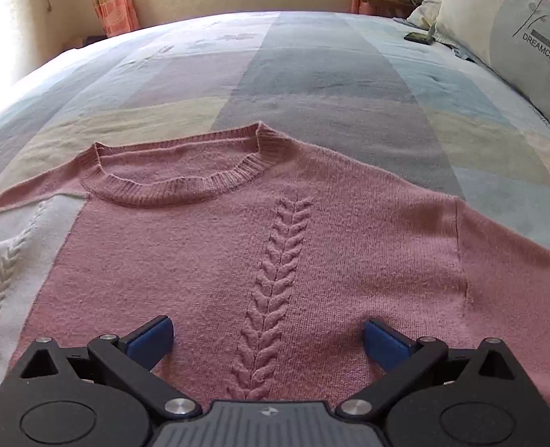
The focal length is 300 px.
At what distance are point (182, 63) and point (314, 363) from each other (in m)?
0.55

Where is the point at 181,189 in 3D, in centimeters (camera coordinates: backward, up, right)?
(-22.3, 2.7, -7.2)

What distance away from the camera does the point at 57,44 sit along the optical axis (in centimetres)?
160.8

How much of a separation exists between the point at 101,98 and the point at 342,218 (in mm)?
458

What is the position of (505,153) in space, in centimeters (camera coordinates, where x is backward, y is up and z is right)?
(-27.3, 9.1, 27.5)

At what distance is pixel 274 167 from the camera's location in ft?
0.78

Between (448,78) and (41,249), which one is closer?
(41,249)

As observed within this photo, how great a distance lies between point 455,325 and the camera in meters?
0.14

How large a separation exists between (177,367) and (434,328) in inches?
5.41

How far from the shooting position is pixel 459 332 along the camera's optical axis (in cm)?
13.5

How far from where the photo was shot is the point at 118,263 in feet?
0.61

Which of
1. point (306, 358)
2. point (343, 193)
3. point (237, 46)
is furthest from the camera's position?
point (237, 46)

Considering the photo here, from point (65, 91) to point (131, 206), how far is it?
539mm

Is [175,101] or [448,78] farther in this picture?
[448,78]

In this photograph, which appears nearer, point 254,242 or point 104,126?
point 254,242

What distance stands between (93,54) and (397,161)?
111.4cm

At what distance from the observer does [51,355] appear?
2.46 inches

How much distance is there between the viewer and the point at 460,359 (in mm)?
74

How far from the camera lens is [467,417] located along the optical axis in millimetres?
45

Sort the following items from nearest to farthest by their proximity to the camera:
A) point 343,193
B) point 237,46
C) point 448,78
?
point 343,193 < point 448,78 < point 237,46

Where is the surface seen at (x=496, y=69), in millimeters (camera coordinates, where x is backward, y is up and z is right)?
(-483, 373, 510)

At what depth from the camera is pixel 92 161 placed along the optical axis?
0.28 meters

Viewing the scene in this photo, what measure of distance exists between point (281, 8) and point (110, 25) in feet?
4.27
